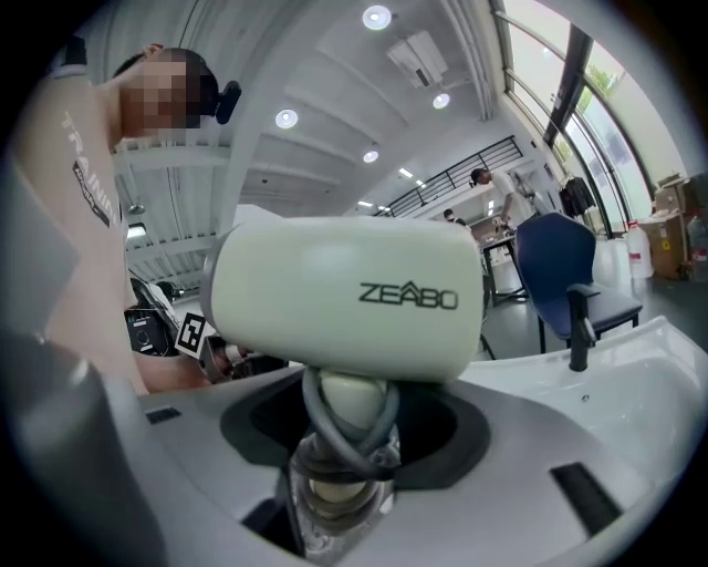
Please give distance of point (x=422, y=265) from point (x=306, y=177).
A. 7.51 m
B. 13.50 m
A

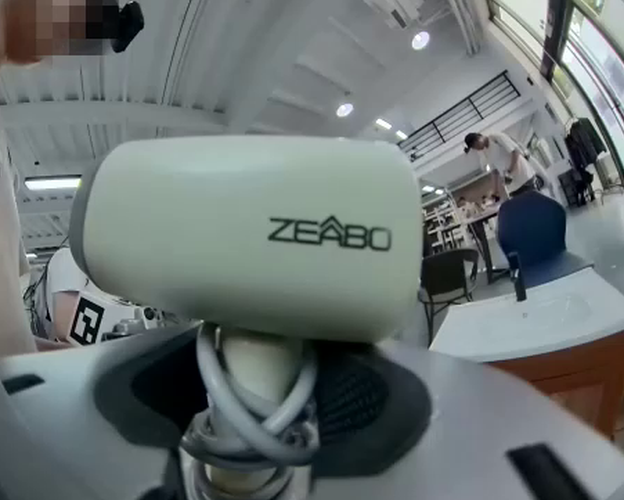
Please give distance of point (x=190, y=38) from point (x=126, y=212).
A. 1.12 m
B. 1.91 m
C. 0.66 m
B

